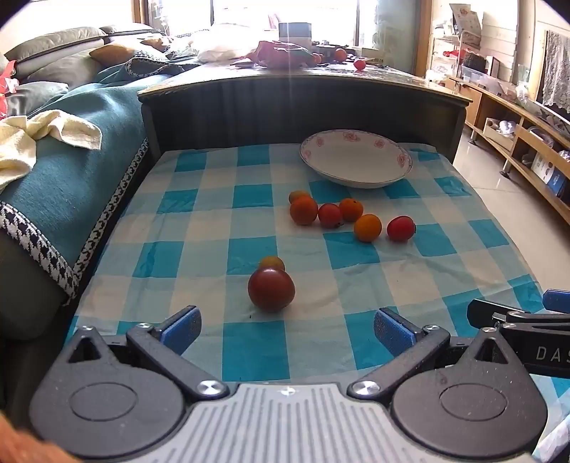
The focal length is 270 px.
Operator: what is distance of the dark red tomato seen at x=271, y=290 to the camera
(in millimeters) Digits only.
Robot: 214
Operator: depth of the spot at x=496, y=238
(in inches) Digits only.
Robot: 11.2
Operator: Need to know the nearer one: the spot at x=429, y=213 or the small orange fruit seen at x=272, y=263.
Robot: small orange fruit seen at x=272, y=263
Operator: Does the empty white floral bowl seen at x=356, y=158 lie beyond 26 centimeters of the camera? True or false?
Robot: True.
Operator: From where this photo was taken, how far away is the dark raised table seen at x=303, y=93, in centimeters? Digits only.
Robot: 37.9
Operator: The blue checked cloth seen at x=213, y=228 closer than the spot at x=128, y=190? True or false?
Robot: True.
